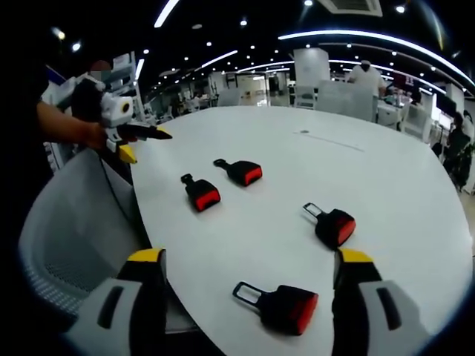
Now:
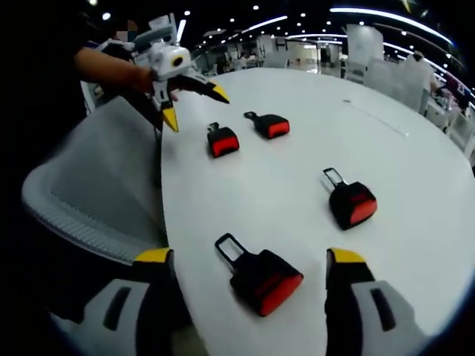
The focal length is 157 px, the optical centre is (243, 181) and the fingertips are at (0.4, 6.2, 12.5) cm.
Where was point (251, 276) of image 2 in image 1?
[278, 309]
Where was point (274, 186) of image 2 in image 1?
[264, 230]
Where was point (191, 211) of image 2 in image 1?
[195, 268]
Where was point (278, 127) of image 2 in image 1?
[252, 173]
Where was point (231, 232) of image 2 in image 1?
[243, 280]
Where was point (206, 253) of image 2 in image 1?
[226, 303]
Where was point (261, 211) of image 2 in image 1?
[261, 255]
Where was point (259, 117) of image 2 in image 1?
[230, 165]
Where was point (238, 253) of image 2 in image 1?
[256, 295]
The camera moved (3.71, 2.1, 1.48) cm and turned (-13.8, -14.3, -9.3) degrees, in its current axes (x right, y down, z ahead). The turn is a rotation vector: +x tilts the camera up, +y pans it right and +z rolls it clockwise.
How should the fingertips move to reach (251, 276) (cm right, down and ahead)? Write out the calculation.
Same point in image 1: (278, 309)
Lens distortion: large, but it mostly cancels out here
Without the rotation = (278, 309) rotated by (13.8, 14.3, 9.3) degrees = (296, 268)
Parallax in x = 296 - 251 = 45 px
Pixels from centre = 296 - 243 = 53 px
Depth = (focal length · move right - pixels from centre · move ahead) / parallax = (157 · 3.71 - 53 · 1.48) / 45 = (582.47 - 78.44) / 45 = 504.03 / 45 = 11.2 cm
Right of the camera ≈ 0.7 cm
Down from the camera ≈ 7.8 cm
From the fingertips = (right, down, depth) - fingertips = (0.7, 7.8, 11.2) - (0.4, 6.2, 12.5) = (0.3, 1.6, -1.3) cm
Between the fingers? maybe
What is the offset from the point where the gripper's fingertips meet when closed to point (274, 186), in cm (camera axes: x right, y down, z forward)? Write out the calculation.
Same point in image 1: (264, 230)
Lens distortion: small
Without the rotation = (264, 230) rotated by (13.8, 14.3, 9.3) degrees = (299, 198)
Parallax in x = 299 - 274 = 25 px
Pixels from centre = 299 - 243 = 56 px
Depth = (focal length · move right - pixels from centre · move ahead) / parallax = (157 · 3.71 - 56 · 1.48) / 25 = (582.47 - 82.88) / 25 = 499.59 / 25 = 20.0 cm
Right of the camera ≈ 4.1 cm
Down from the camera ≈ 0.6 cm
From the fingertips = (right, down, depth) - fingertips = (4.1, 0.6, 20.0) - (0.4, 6.2, 12.5) = (3.7, -5.6, 7.5) cm
Between the fingers? no
